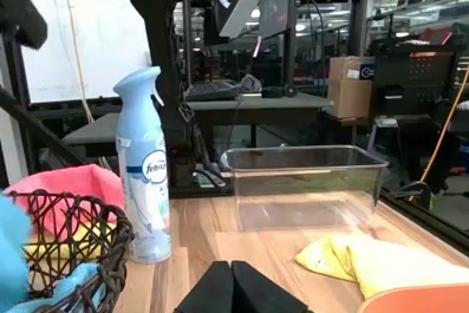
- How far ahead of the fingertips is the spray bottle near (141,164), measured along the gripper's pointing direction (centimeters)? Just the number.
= 36.1
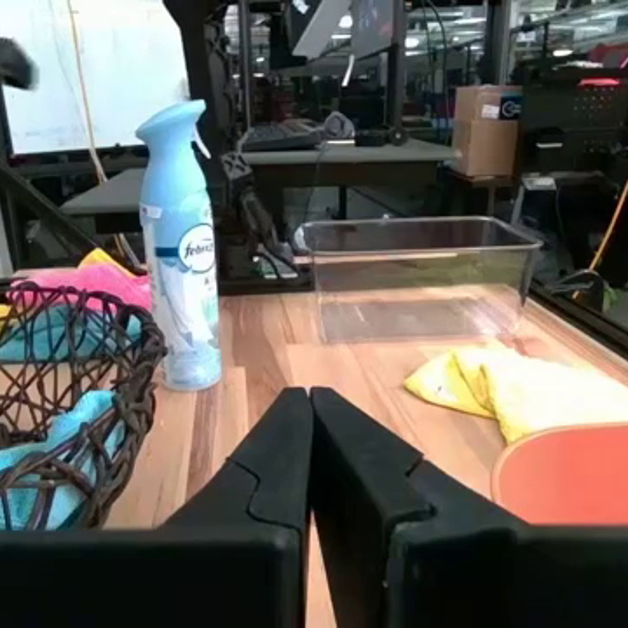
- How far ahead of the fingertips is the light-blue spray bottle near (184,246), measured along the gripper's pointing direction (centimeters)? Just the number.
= 36.2
